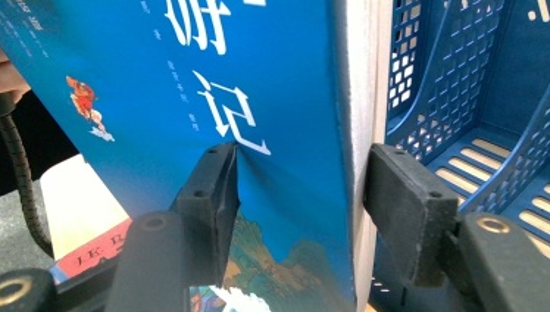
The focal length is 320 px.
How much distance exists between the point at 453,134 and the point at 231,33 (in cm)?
34.5

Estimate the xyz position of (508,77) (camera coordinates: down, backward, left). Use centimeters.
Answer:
(-8.3, -33.0, -24.4)

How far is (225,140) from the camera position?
0.096 m

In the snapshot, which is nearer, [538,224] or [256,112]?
[256,112]

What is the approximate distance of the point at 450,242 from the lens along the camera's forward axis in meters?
0.069

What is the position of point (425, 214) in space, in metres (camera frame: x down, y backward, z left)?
(0.013, -0.069, -0.033)

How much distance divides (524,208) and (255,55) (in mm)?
327

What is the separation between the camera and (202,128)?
100 mm

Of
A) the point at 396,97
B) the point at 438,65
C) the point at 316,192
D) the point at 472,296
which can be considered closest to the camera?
the point at 472,296

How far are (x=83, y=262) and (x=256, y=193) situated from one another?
0.672 ft

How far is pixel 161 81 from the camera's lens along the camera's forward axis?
96mm

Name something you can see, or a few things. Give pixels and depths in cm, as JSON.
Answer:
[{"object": "printed cover", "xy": [184, 61], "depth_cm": 10.0}]

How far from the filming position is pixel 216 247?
0.073 m

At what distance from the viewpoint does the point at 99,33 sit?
4.66 inches

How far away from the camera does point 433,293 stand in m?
0.190

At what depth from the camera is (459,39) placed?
0.887ft

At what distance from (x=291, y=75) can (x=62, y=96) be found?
173 millimetres

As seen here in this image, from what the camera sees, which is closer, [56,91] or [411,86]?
[56,91]
